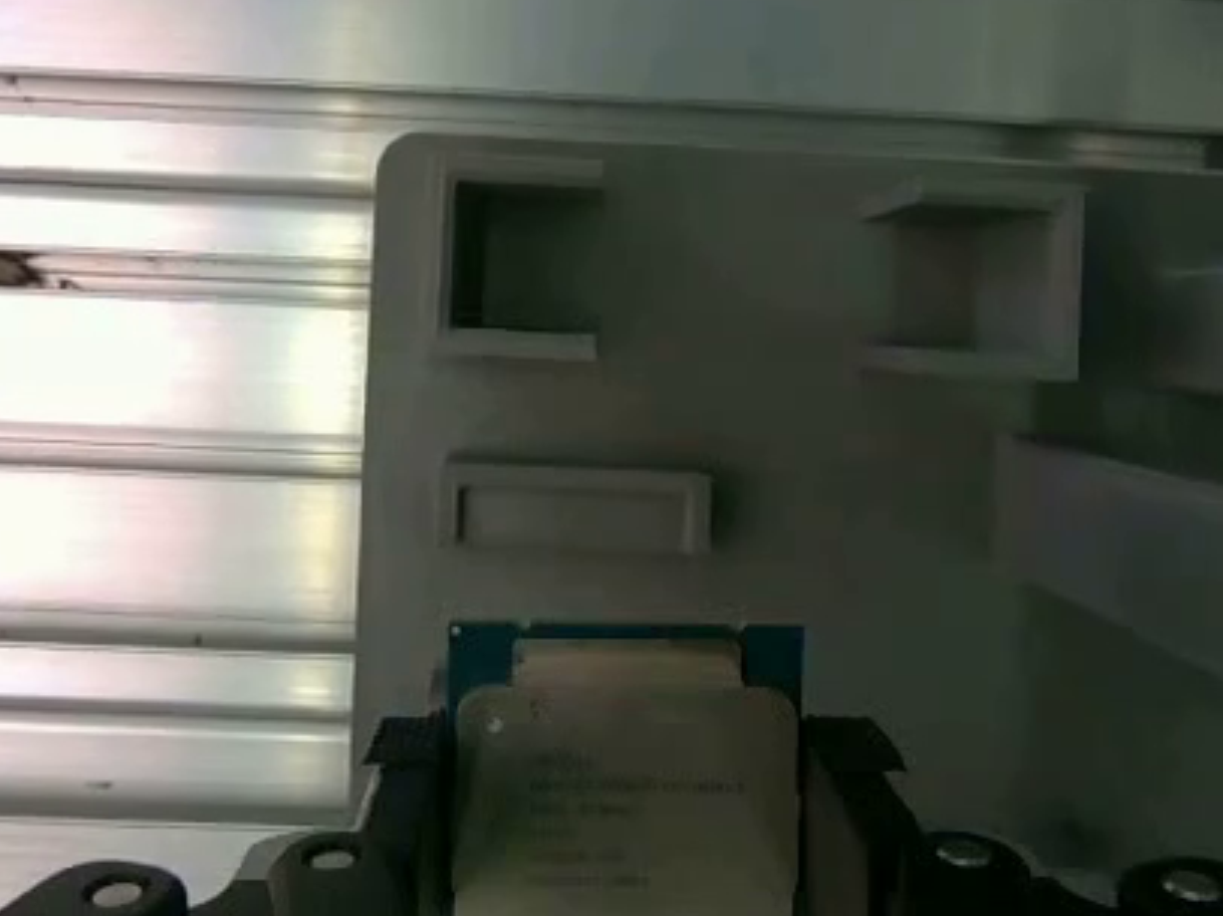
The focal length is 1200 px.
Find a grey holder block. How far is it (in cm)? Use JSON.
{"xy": [986, 281], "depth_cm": 25.8}
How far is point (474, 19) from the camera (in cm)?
26.8
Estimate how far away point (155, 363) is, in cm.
26.6
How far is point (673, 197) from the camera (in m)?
0.263
